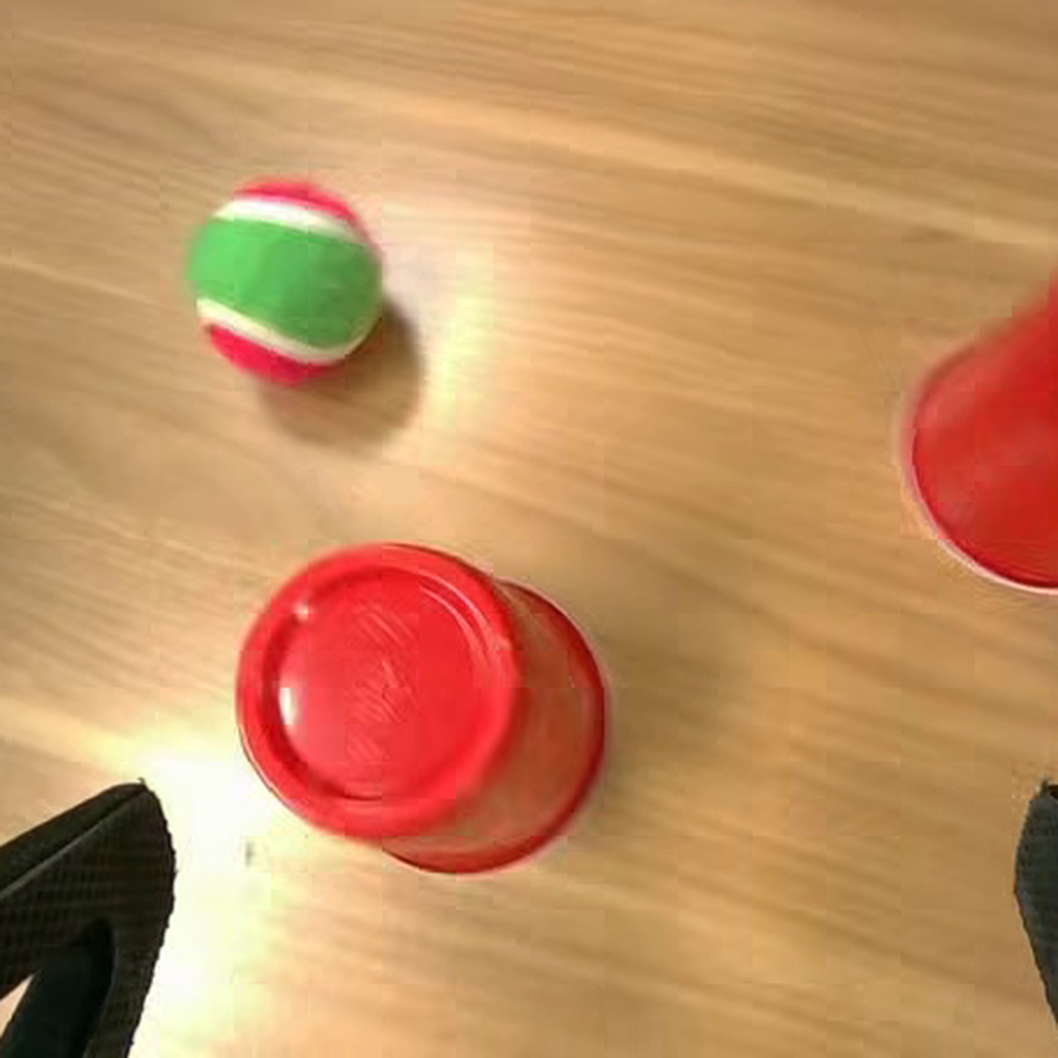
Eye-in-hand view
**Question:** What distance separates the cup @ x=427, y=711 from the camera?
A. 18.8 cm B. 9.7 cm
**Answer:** A. 18.8 cm

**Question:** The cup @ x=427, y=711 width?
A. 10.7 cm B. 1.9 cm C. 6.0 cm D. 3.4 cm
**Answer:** C. 6.0 cm

